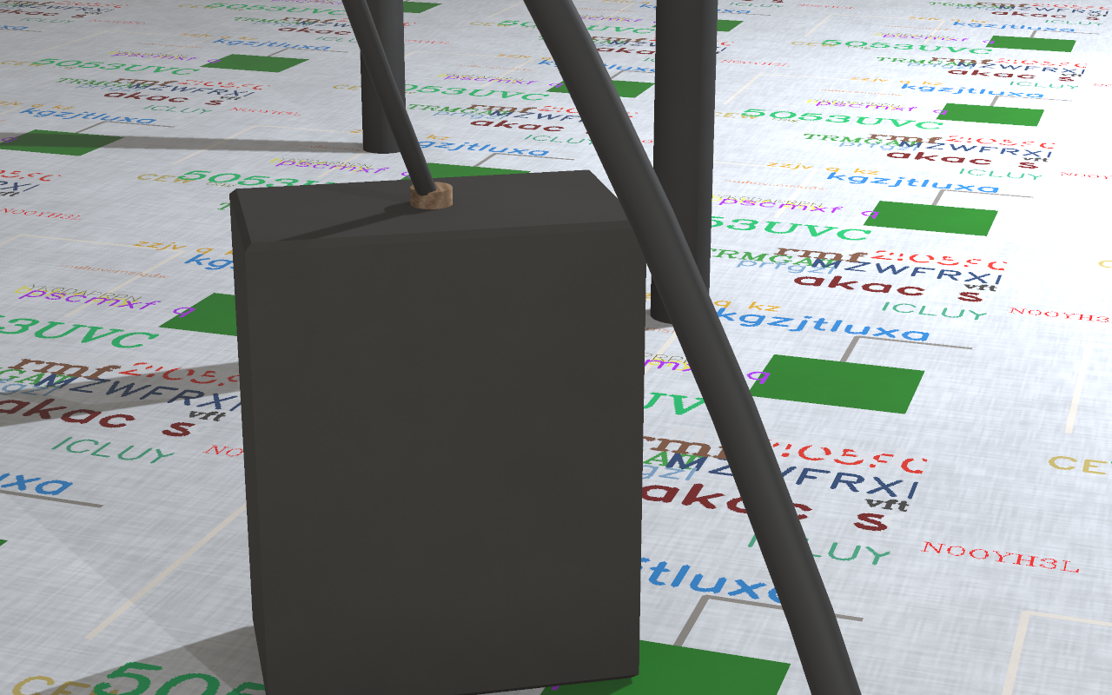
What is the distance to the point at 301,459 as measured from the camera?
55.3cm

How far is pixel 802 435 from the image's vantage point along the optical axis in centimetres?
79.3

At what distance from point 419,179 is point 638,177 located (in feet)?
1.02

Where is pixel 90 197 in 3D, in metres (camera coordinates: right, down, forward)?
(-0.272, -0.088, 1.143)

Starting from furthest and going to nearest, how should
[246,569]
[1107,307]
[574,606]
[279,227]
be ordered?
[1107,307] > [246,569] > [574,606] > [279,227]

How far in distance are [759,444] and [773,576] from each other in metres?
0.02

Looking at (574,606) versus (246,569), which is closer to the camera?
(574,606)

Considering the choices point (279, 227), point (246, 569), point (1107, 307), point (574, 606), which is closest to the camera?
point (279, 227)

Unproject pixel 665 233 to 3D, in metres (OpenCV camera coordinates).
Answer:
(0.014, -0.015, 0.250)

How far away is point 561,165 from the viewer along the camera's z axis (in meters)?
1.22

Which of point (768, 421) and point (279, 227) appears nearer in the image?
point (279, 227)

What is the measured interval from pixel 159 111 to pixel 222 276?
402mm

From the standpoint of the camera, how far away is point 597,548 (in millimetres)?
584

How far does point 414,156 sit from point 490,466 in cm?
9.2

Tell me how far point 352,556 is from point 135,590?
4.97 inches

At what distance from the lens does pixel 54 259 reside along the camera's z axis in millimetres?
1025

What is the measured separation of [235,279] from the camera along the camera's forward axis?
58.6cm

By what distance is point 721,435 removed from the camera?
0.804 ft

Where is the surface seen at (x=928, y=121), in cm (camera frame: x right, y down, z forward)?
(25.5, -15.5, 133.8)

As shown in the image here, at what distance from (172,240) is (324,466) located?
531 mm

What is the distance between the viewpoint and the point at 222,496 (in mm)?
734

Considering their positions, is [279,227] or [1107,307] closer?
[279,227]

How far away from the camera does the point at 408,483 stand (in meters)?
0.56
